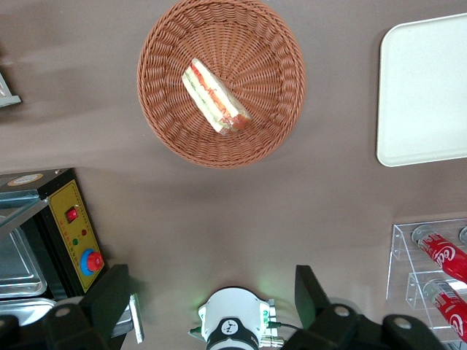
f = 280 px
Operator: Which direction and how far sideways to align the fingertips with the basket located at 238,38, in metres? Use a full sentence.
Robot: The TCP must translate sideways to align with the basket located at 238,38, by 0.020 m to the right.
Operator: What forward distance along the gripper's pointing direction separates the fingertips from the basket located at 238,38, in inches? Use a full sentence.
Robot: Counting only the direction the gripper points, the basket located at 238,38 is ahead of the jaw tips by 14.8 in.
